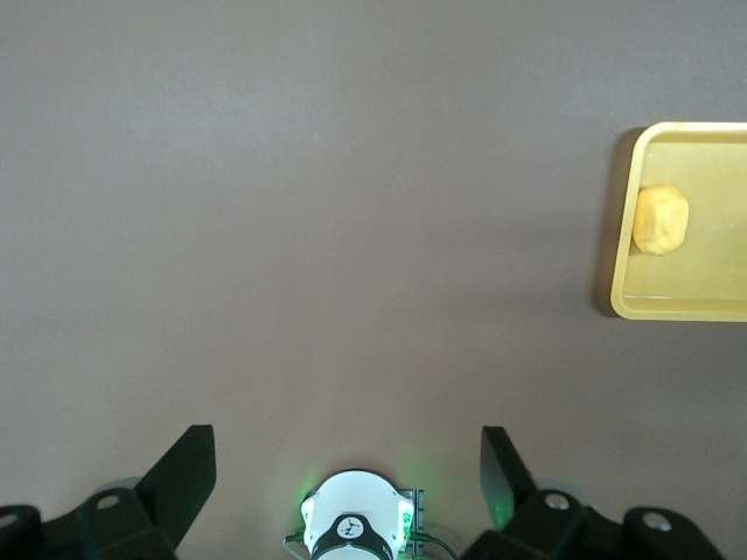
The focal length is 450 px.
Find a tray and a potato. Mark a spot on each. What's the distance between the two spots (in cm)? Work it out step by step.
Tray: pixel (677, 307), depth ~ 63.3 cm
Potato: pixel (660, 219), depth ~ 57.6 cm
Difference in the image plane ~ 13.0 cm
Depth difference = 63.3 - 57.6 = 5.7 cm
Straight-line distance = sqrt(difference in the image plane**2 + depth difference**2) = sqrt(13.0**2 + 5.7**2) = 14.2 cm
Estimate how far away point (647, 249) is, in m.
0.597
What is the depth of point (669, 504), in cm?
71.8
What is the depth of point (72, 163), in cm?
63.0
